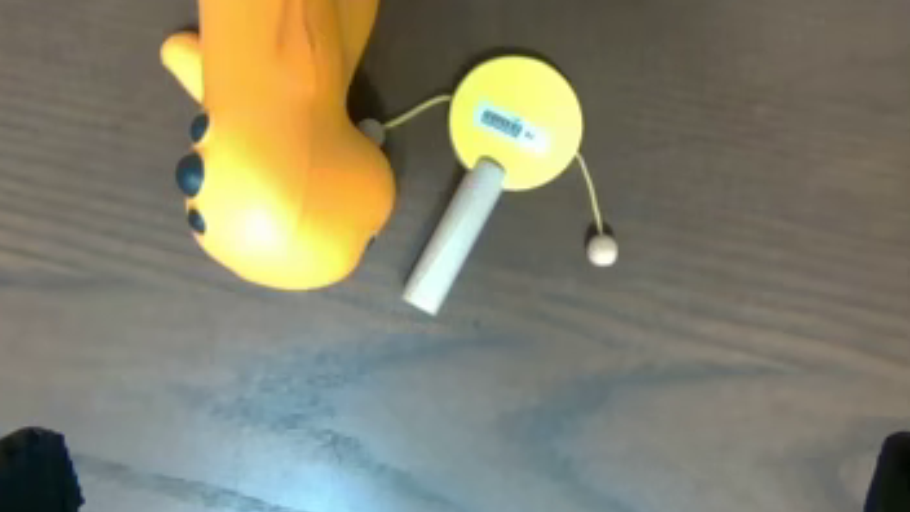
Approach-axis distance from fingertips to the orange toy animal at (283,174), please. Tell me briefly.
Close to 15.6 cm.
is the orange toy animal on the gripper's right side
No
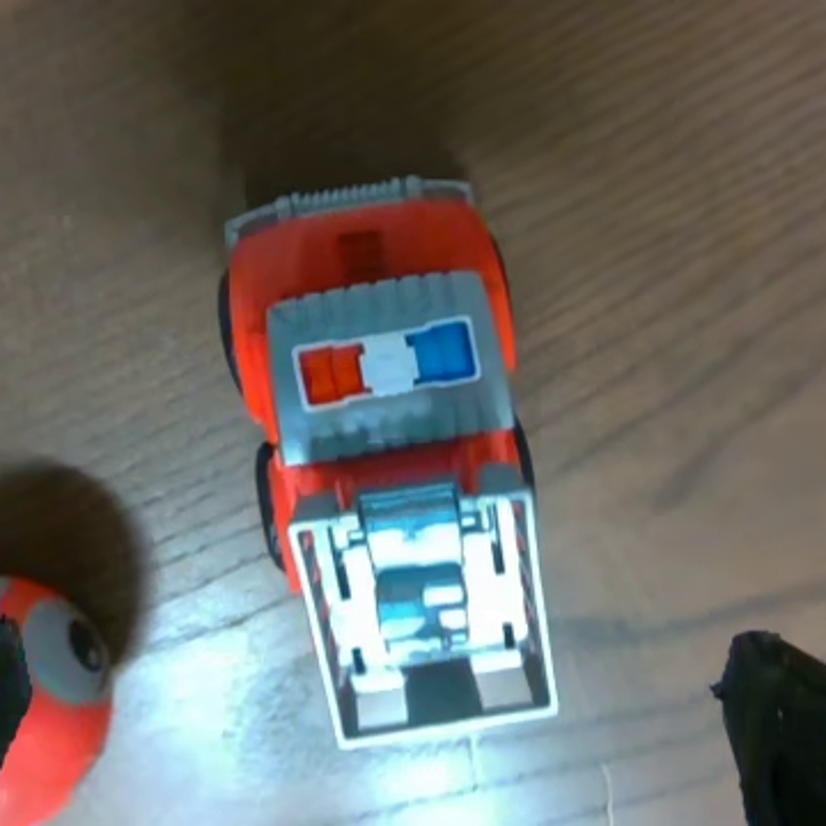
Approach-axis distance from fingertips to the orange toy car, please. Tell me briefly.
Close to 4.8 cm.
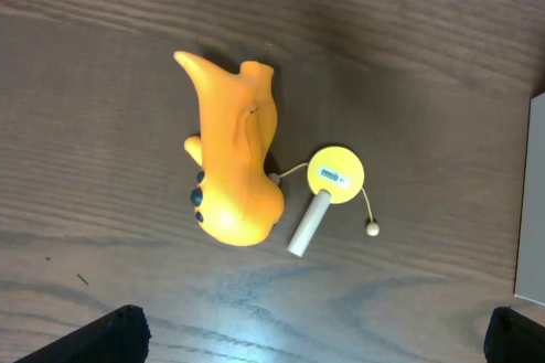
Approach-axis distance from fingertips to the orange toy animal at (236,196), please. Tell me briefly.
Close to 15.6 cm.
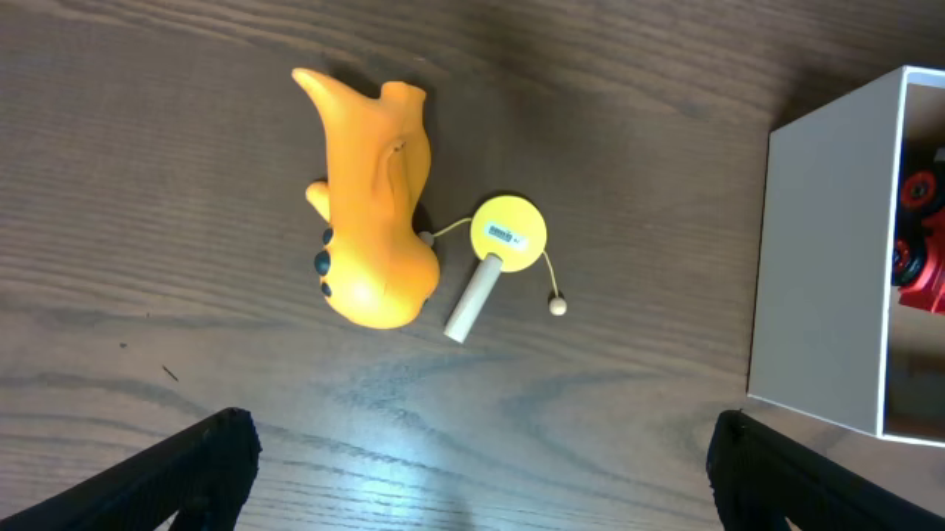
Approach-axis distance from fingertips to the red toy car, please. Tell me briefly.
Close to 19.7 cm.
